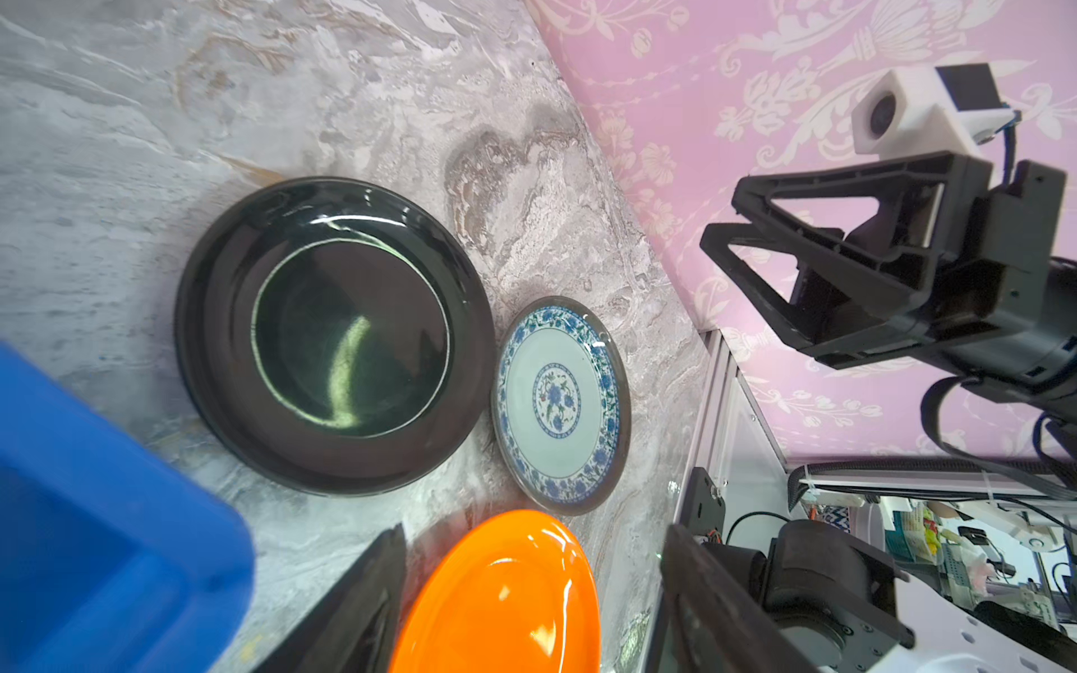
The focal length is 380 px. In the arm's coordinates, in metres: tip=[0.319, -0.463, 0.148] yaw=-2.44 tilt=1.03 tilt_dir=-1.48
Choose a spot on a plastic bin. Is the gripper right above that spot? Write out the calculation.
Plastic bin: at (87, 496)
Where the gripper would land: (349, 504)
Offset right in the picture: about -0.081 m
Offset up in the picture: about 0.013 m
Picture right, in the arm's axes = (cos(yaw), sin(yaw)) = (cos(-2.44), sin(-2.44)) = (-0.764, -0.645)
Picture up, in the arm's axes = (-sin(yaw), cos(yaw)) = (0.645, -0.764)
Move = offset right * picture right + offset up * picture up = -0.081 * (-0.764, -0.645) + 0.013 * (0.645, -0.764) = (0.070, 0.042) m
Target = tip + move = (0.319, -0.463) + (0.070, 0.042) = (0.389, -0.421) m
Length of the move = sqrt(0.070^2 + 0.042^2) = 0.082 m
Lined up (within 0.02 m)? 0.082 >= 0.02, so no
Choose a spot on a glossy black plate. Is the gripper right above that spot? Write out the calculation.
Glossy black plate: at (344, 338)
Where the gripper would land: (349, 504)
Offset right in the picture: about -0.014 m
Offset up in the picture: about 0.076 m
Picture right, in the arm's axes = (cos(yaw), sin(yaw)) = (cos(-2.44), sin(-2.44)) = (-0.764, -0.645)
Picture up, in the arm's axes = (-sin(yaw), cos(yaw)) = (0.645, -0.764)
Move = offset right * picture right + offset up * picture up = -0.014 * (-0.764, -0.645) + 0.076 * (0.645, -0.764) = (0.060, -0.049) m
Target = tip + move = (0.319, -0.463) + (0.060, -0.049) = (0.379, -0.512) m
Length of the move = sqrt(0.060^2 + (-0.049)^2) = 0.077 m
Lined up (within 0.02 m)? 0.077 >= 0.02, so no
